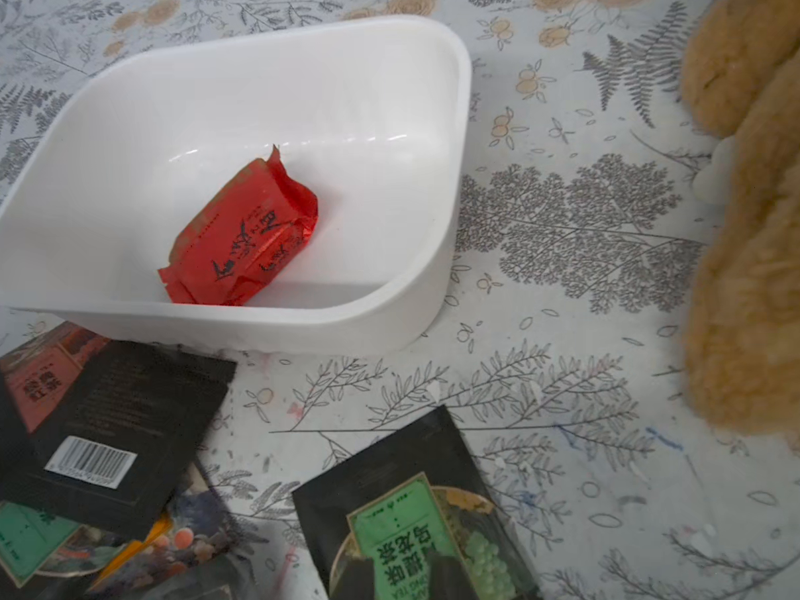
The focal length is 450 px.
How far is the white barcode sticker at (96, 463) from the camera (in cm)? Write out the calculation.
Physical span: about 3.5 cm
Opposite edges: (55, 451), (126, 472)
Span in the image = sqrt((126 - 55)^2 + (472 - 451)^2) = 74 px
Depth = focal length * physical span / span in the image = 450 * 3.5 / 74 = 21.3 cm
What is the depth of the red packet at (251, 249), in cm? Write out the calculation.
Physical span: about 6.0 cm
Opposite edges: (205, 206), (277, 273)
Span in the image = sqrt((277 - 205)^2 + (273 - 206)^2) = 98 px
Depth = focal length * physical span / span in the image = 450 * 6.0 / 98 = 27.6 cm
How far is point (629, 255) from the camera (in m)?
0.21
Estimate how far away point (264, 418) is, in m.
0.22
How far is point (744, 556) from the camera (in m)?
0.16
